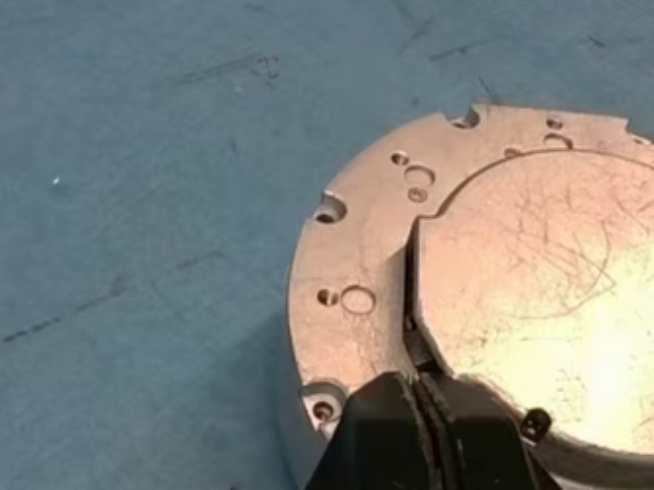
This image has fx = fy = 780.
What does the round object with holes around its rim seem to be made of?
Bare, silvery metal
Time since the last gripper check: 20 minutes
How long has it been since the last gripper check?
20 minutes
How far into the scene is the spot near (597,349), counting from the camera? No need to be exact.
Roughly 107 mm
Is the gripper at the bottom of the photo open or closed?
Closed, or nearly closed
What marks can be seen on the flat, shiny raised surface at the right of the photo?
It has many thin, dark scratches, some of them curved.
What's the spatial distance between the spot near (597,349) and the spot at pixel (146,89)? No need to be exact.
Roughly 135 mm
